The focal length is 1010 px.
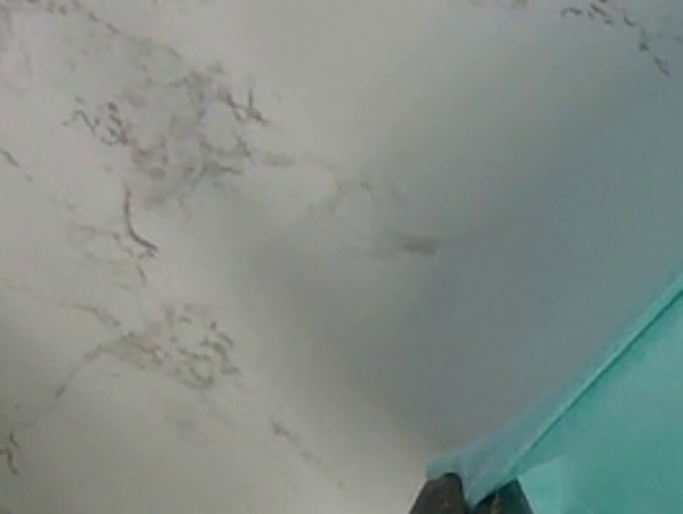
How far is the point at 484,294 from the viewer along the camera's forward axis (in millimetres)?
204

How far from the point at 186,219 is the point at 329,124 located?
37 millimetres

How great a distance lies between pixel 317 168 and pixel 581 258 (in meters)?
0.057

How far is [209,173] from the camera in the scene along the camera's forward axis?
21.7cm

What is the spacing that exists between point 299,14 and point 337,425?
84 millimetres

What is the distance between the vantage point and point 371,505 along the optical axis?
0.699 feet

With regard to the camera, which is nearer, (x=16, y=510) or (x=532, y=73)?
(x=532, y=73)

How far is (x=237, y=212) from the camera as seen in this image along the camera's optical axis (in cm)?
21.6

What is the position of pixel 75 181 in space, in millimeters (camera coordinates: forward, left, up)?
(225, 55, 15)

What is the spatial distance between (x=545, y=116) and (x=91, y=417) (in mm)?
117

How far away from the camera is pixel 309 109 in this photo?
211 millimetres

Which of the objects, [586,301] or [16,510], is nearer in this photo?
[586,301]

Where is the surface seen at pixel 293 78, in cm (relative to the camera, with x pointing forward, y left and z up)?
(21.1, 0.9, 3.5)

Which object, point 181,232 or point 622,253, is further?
point 181,232

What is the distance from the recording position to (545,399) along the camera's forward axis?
200 millimetres

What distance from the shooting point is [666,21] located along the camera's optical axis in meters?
0.192

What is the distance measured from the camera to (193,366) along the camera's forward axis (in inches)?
8.70

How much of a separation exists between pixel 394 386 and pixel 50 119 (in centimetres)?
9.1

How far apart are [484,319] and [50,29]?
4.24 inches

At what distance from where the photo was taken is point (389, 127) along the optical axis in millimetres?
207

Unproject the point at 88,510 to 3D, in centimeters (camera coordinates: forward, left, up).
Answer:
(23.0, 5.6, -5.7)
